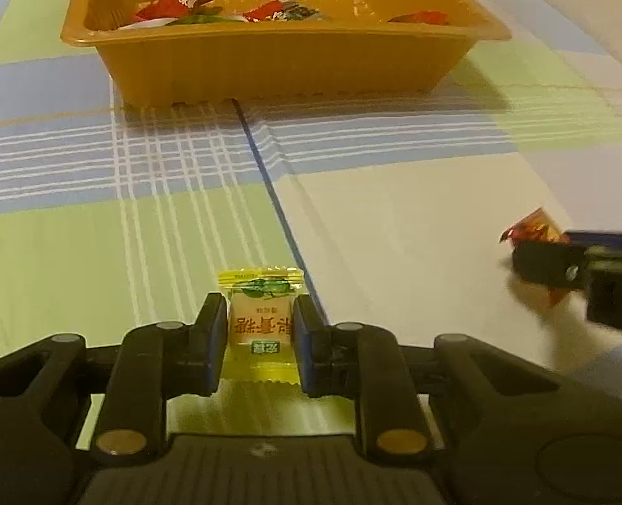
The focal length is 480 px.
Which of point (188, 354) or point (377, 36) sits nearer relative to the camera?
point (188, 354)

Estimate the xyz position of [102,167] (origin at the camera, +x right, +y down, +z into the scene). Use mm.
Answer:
(-109, -43, 231)

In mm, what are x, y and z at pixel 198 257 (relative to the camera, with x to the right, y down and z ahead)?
(-50, 3, 211)

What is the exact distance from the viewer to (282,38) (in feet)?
0.770

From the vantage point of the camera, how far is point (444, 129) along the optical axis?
0.300 meters

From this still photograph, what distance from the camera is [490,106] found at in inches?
12.92

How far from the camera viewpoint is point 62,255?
0.195m

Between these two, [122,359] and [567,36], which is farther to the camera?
[567,36]

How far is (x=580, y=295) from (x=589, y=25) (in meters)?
0.442

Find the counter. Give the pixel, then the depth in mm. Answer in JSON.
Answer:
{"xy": [17, 181], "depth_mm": 213}

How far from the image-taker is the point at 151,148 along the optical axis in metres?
0.246

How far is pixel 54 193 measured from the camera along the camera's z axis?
21.5 centimetres

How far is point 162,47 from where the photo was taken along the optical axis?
220 mm

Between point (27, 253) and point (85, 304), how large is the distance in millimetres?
41

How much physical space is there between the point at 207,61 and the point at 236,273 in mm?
134

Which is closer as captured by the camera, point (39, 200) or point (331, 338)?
point (331, 338)

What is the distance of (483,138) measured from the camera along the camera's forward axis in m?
0.302

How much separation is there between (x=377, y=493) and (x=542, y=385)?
0.042 m
